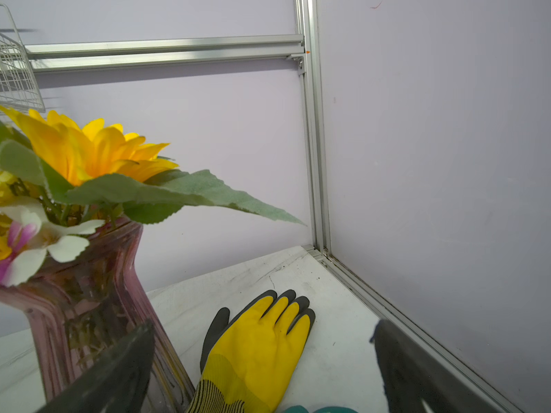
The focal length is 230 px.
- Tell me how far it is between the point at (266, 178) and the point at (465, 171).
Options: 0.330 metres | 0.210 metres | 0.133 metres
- 0.330 metres
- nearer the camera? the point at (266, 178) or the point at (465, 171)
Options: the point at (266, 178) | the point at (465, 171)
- the point at (465, 171)
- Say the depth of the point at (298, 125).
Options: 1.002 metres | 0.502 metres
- 0.502 metres
